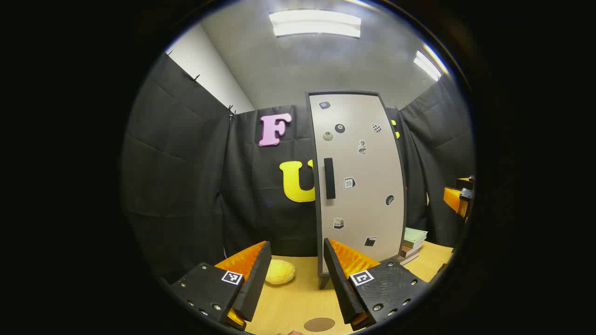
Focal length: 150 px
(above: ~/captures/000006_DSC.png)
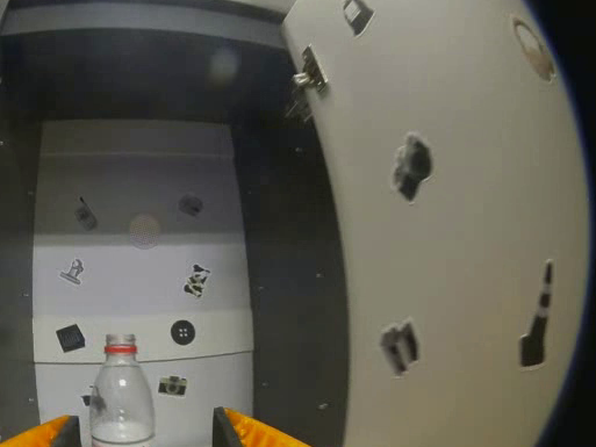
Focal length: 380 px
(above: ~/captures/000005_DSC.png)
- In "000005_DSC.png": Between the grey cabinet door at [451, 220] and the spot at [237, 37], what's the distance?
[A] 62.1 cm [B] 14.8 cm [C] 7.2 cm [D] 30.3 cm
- D
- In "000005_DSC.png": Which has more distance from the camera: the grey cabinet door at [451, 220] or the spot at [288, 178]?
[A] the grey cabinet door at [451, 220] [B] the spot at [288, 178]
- B
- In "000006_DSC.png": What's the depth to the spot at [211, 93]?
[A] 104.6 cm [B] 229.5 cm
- A
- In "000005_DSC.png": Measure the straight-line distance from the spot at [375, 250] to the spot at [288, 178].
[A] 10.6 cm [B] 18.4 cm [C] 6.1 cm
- B
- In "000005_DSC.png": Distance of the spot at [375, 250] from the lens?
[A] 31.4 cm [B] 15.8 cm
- A
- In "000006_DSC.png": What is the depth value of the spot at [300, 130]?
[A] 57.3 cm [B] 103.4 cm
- B
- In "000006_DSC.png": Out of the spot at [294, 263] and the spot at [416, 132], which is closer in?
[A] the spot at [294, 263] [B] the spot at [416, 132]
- A
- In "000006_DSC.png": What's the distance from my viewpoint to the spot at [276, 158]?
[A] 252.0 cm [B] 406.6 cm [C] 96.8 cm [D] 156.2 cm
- C
